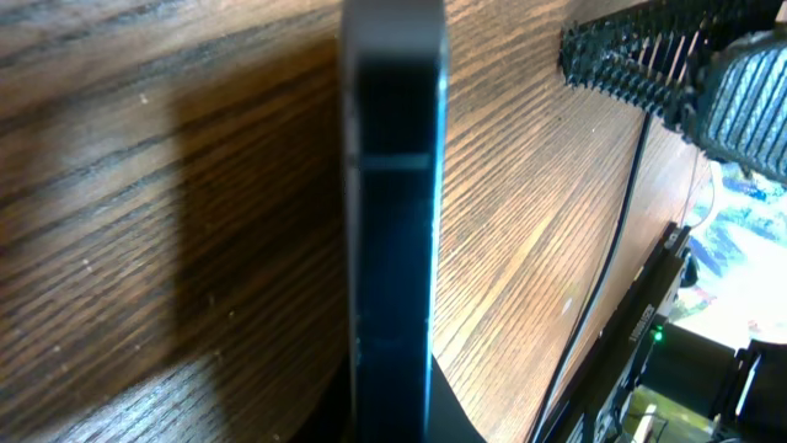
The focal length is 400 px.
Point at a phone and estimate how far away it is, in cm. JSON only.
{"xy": [396, 222], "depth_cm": 4.9}
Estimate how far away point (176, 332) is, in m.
0.08
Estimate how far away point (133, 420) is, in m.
0.08
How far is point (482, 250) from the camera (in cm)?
16.2
